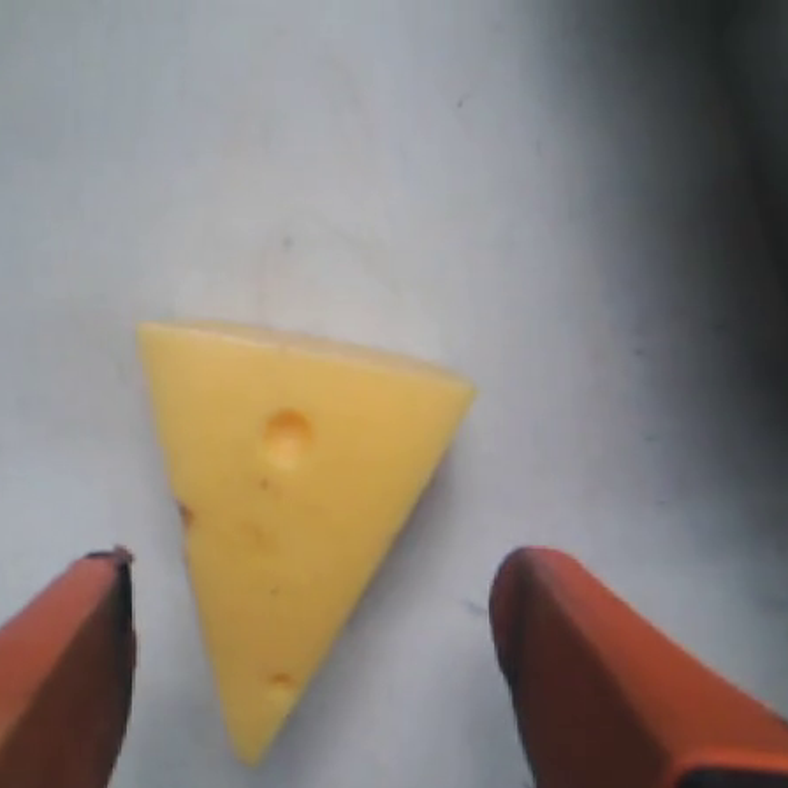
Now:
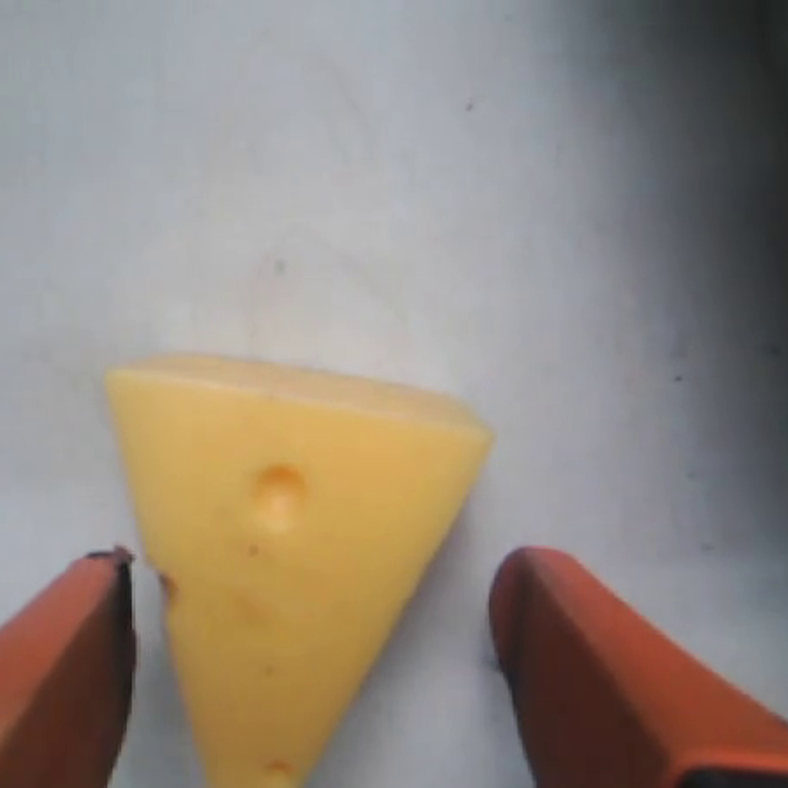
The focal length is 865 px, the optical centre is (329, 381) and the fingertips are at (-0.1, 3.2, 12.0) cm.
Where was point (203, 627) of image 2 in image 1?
[218, 551]
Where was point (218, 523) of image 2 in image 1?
[234, 460]
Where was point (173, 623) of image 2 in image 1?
[191, 548]
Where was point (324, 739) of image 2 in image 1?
[324, 649]
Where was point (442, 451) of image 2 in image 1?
[431, 400]
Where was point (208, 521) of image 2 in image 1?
[224, 458]
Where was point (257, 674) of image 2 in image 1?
[264, 595]
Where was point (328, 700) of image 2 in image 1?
[328, 613]
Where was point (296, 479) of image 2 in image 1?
[303, 424]
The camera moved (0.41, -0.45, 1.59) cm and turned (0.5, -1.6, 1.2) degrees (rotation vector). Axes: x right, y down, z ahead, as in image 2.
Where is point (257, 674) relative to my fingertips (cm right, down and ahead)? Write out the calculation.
Match in image 1: (264, 595)
Lens distortion: small
Corrected for the turn = (264, 595) rotated by (-0.5, 1.6, -1.2) degrees = (293, 604)
Shift in y = 604 - 674 = -70 px
Pixels from centre = 604 - 381 = 223 px
Depth = (focal length × move down - pixels from centre × move ahead) / shift = (865 × (-0.45) - 223 × 1.59) / (-70) = (-389.25 - 354.57) / (-70) = -743.82 / (-70) = 10.6 cm
Right of the camera = (x - centre x) × depth / focal length = (257 - 329) × 10.6 / 865 = -0.9 cm
Down from the camera = (y - centre y) × depth / focal length = (674 - 381) × 10.6 / 865 = 3.6 cm
Offset = (right, down, depth) - fingertips = (-0.9, 3.6, 10.6) - (-0.1, 3.2, 12.0) = (-0.8, 0.4, -1.4) cm
Between the fingers? yes
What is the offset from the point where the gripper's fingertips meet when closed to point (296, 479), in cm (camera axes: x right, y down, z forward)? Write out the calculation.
Match in image 1: (303, 424)
Lens distortion: small
Corrected for the turn = (303, 424) rotated by (-0.5, 1.6, -1.2) degrees = (328, 432)
Shift in y = 432 - 479 = -47 px
Pixels from centre = 432 - 381 = 51 px
Depth = (focal length × move down - pixels from centre × move ahead) / shift = (865 × (-0.45) - 51 × 1.59) / (-47) = (-389.25 - 81.09) / (-47) = -470.34 / (-47) = 10.0 cm
Right of the camera = (x - centre x) × depth / focal length = (296 - 329) × 10.0 / 865 = -0.4 cm
Down from the camera = (y - centre y) × depth / focal length = (479 - 381) × 10.0 / 865 = 1.1 cm
Offset = (right, down, depth) - fingertips = (-0.4, 1.1, 10.0) - (-0.1, 3.2, 12.0) = (-0.3, -2.1, -2.0) cm
Between the fingers? no
